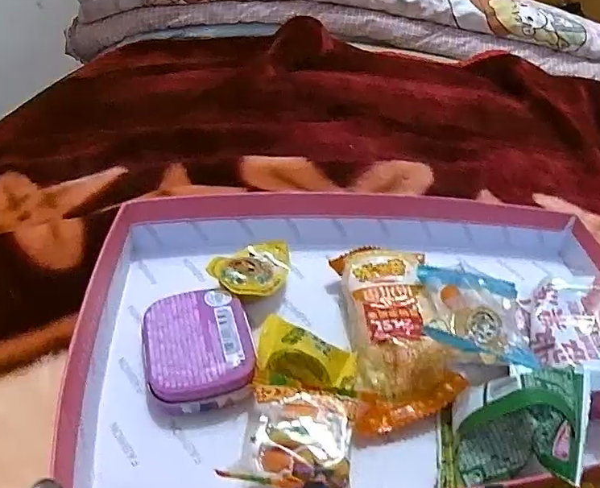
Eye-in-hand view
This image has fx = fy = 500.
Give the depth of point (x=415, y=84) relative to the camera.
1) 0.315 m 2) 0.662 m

2

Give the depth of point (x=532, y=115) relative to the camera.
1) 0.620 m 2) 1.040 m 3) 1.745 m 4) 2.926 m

1

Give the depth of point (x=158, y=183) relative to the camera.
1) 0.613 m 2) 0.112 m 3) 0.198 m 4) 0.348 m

4

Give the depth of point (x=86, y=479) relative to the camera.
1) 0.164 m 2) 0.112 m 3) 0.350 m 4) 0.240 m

1

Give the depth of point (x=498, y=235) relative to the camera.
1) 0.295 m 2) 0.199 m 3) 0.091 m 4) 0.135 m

1

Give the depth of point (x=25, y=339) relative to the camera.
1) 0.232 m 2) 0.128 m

1

